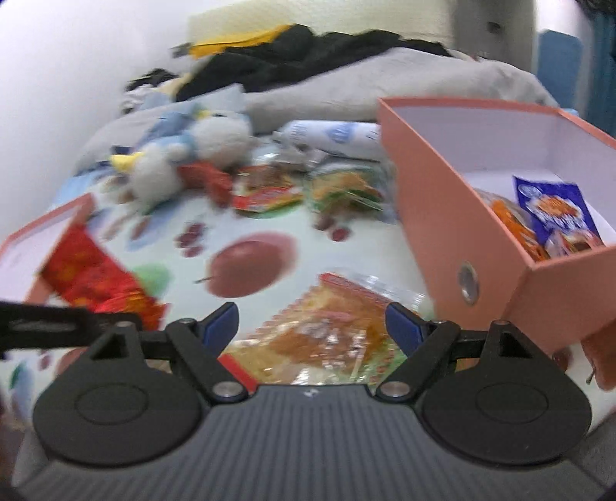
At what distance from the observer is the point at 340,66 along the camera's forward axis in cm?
68.4

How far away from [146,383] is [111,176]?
0.713 m

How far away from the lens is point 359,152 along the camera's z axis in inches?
16.17

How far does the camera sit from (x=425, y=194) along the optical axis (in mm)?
208

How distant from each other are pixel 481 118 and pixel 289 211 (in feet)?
0.973

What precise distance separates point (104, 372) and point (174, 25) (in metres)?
2.249

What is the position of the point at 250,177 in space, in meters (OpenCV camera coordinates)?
(-0.096, -0.091, 0.421)

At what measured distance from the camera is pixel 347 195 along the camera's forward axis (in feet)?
1.008

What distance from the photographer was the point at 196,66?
3.769 ft

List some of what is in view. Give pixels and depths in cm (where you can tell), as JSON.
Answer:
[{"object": "orange box", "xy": [454, 239], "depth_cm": 16.0}, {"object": "orange clear-wrapped snack packet", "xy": [335, 332]}]

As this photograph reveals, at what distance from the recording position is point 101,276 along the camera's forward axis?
0.161 metres

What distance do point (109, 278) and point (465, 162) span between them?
0.443 m

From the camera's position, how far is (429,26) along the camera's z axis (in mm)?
1390

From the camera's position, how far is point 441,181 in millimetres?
170

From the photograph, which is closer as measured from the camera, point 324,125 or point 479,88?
point 324,125

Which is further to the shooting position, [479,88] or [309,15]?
[309,15]

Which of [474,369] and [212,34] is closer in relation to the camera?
[474,369]

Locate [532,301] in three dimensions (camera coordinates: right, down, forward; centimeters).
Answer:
(9.8, 2.8, 9.7)
